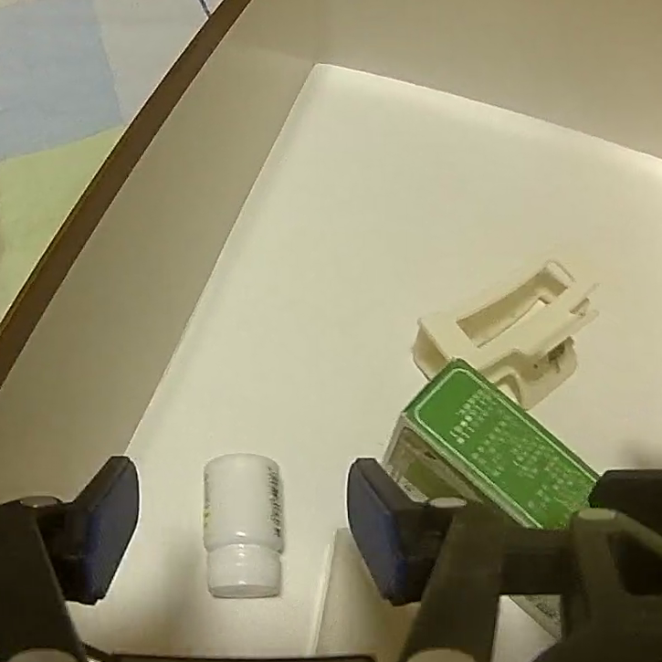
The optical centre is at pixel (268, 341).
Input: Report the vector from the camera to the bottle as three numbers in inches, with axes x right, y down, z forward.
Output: (0.0, 2.9, 8.8)
